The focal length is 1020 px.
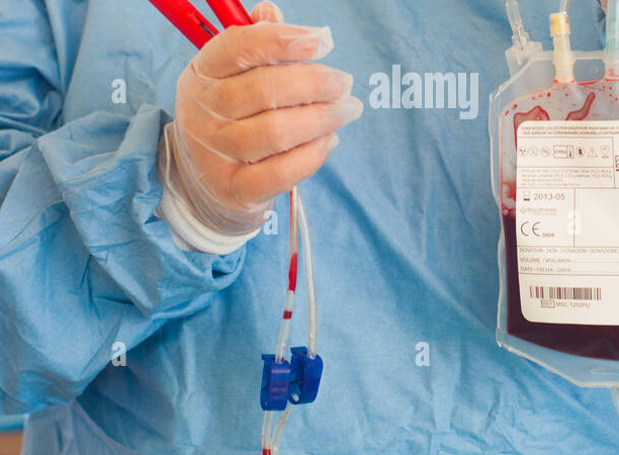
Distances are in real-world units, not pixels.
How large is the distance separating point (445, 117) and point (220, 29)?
0.19m

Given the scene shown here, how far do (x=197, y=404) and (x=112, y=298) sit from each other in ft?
0.35

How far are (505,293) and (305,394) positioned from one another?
147mm

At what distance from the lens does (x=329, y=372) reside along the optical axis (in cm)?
76

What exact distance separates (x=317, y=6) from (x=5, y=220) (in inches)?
10.9

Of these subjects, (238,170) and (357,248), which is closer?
(238,170)

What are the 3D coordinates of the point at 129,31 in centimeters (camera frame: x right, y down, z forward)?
(-13, -15, 77)

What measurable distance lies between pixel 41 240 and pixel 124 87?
0.14m

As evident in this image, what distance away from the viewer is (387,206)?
30.2 inches

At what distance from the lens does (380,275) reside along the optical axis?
77 cm

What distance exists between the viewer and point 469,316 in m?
0.76

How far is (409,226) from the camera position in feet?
2.52

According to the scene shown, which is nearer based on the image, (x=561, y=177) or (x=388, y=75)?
(x=561, y=177)

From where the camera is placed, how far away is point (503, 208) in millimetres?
660

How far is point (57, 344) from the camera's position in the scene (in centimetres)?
71

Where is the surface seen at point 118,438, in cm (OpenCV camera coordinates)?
(-14, 16, 82)

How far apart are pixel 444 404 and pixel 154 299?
23 cm

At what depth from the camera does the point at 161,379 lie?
0.78m

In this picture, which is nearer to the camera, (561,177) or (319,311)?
(561,177)

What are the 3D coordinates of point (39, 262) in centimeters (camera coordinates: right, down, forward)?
(-18, 2, 71)

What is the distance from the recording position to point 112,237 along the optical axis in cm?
68
